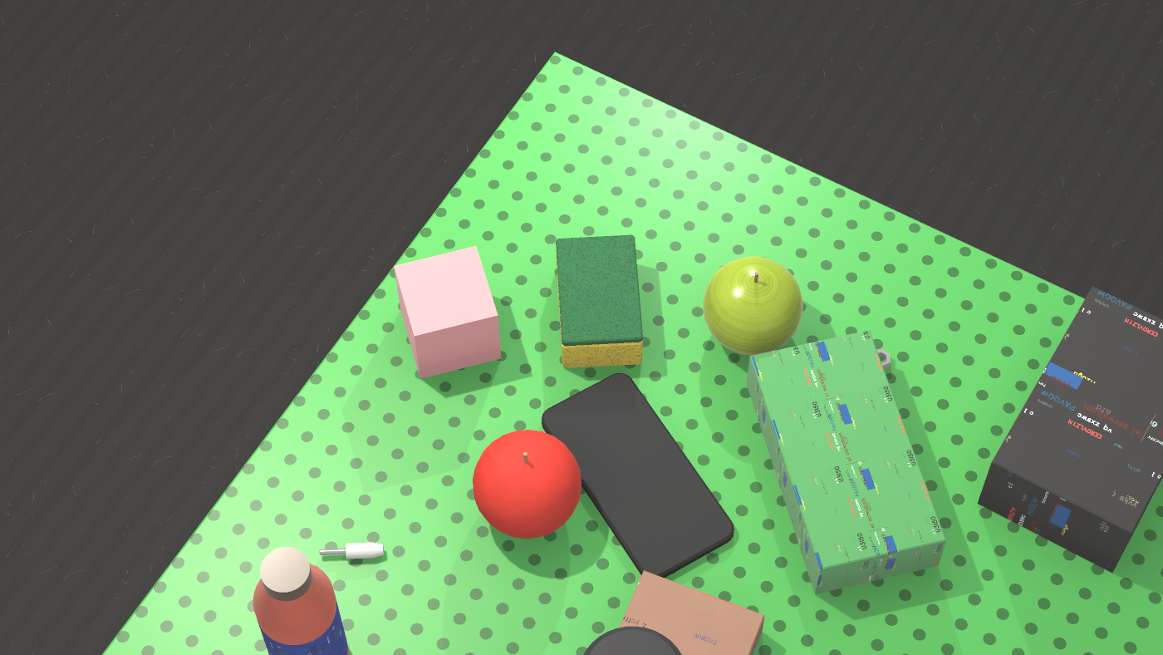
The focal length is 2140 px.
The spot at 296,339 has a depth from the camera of 232 cm.
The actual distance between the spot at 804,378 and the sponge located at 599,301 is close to 15 cm.
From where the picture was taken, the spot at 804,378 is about 147 cm away.
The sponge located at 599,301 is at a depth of 151 cm.
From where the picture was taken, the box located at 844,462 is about 144 cm away.
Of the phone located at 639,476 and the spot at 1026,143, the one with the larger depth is the spot at 1026,143.
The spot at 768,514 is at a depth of 146 cm.
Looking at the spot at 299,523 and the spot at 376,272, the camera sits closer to the spot at 299,523.
